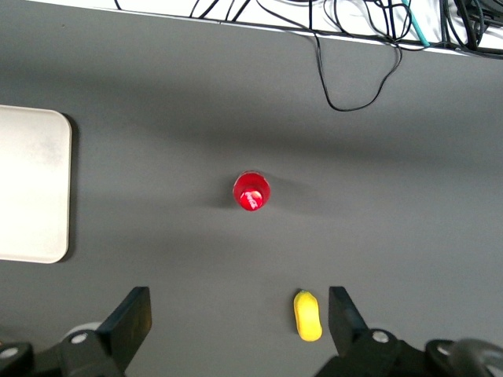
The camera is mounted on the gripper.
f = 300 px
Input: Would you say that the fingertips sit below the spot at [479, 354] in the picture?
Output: No.
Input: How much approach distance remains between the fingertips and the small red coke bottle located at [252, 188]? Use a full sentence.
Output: For the fingertips to be even with the small red coke bottle located at [252, 188], the arm must advance 0.21 meters.
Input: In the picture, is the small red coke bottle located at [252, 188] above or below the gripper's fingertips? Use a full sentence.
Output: In the picture, the small red coke bottle located at [252, 188] is above the gripper's fingertips.
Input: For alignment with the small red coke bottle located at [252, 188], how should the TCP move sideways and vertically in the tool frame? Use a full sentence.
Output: The end effector points straight at the small red coke bottle located at [252, 188] after shifting 0.01 meters to the right and 0.03 meters up.
